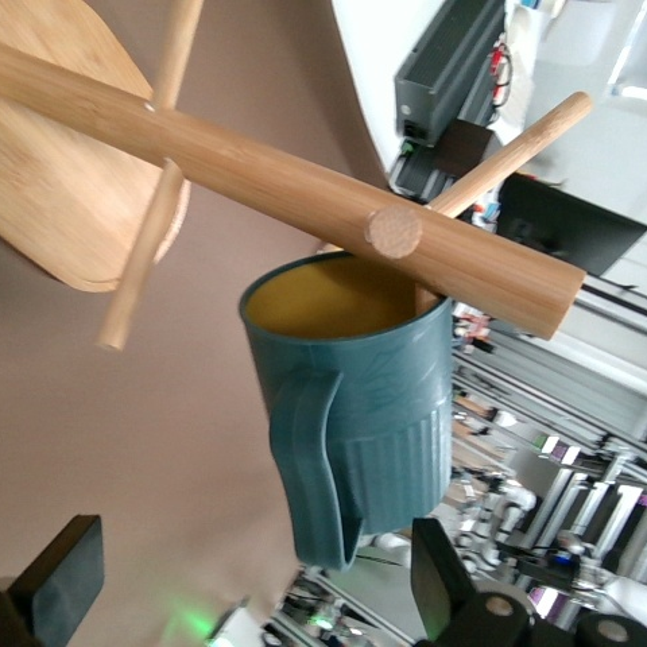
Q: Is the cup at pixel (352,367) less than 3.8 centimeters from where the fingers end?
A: nope
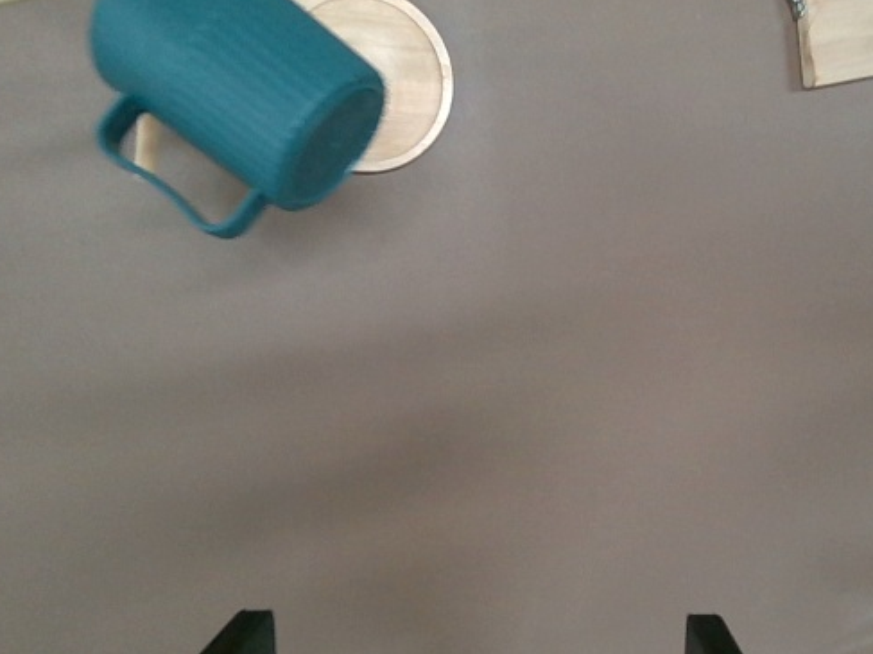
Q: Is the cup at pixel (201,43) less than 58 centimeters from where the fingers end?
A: yep
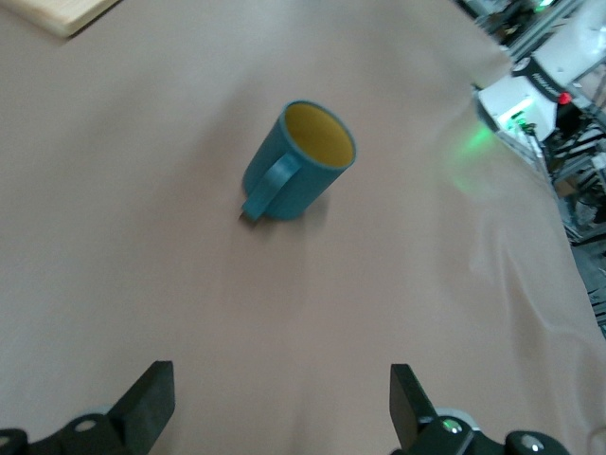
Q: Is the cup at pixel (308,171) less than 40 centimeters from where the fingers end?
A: yep
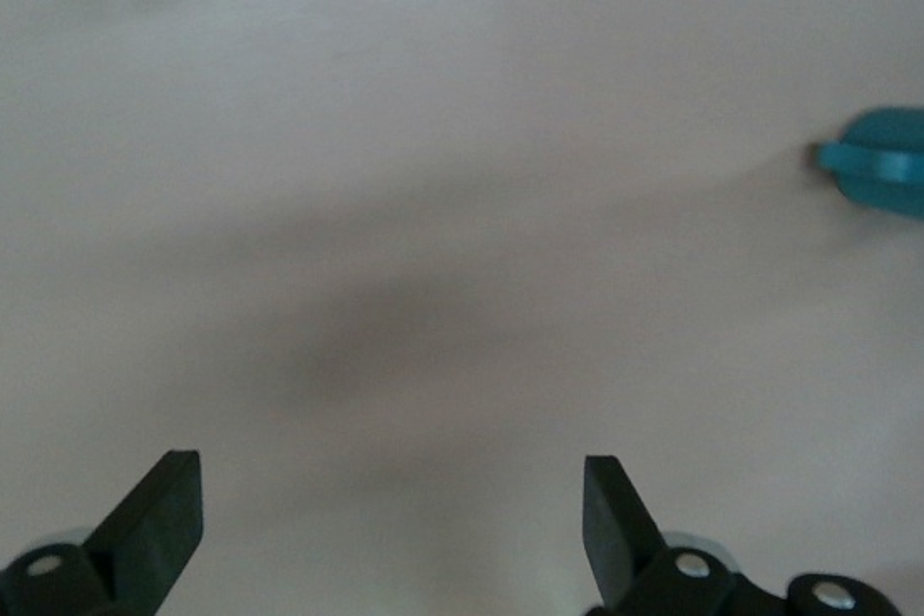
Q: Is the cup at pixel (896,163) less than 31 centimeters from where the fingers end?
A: nope
